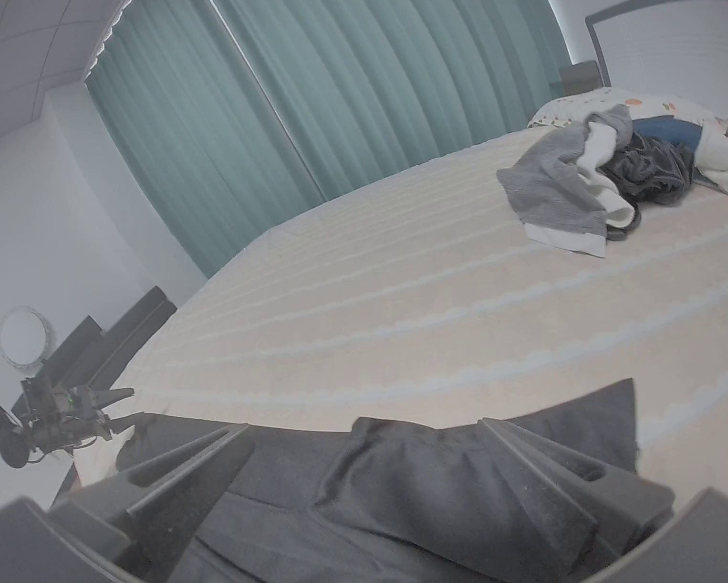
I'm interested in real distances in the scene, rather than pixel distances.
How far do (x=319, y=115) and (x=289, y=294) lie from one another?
138.5 cm

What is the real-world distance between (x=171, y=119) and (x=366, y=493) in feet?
8.128

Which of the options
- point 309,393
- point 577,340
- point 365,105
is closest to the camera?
point 577,340

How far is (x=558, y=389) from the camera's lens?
14.1 cm

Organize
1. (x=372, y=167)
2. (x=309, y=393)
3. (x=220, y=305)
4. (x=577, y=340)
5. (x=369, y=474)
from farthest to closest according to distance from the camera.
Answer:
(x=372, y=167), (x=220, y=305), (x=309, y=393), (x=577, y=340), (x=369, y=474)

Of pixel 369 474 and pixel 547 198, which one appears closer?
pixel 369 474

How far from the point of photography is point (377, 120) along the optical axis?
1.295 metres

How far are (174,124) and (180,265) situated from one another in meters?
1.326

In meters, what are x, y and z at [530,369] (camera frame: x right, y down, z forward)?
(0.129, 0.059, 0.164)

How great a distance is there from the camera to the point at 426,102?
1178mm

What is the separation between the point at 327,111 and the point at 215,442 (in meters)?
1.694

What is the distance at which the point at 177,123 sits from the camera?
142.4 cm

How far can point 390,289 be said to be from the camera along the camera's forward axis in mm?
336

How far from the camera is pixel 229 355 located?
389 mm

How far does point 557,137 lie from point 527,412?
1.171ft

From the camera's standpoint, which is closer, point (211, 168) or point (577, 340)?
point (577, 340)

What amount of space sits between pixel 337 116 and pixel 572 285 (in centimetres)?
157.1

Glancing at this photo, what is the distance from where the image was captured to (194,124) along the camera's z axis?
1424mm

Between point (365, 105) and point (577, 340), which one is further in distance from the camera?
point (365, 105)

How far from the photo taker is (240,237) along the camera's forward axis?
2.010m

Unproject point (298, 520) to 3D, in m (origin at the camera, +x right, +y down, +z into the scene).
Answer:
(-0.045, 0.158, 0.128)

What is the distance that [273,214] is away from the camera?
181.8cm

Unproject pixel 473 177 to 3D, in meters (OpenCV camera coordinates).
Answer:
(0.283, -0.295, 0.584)
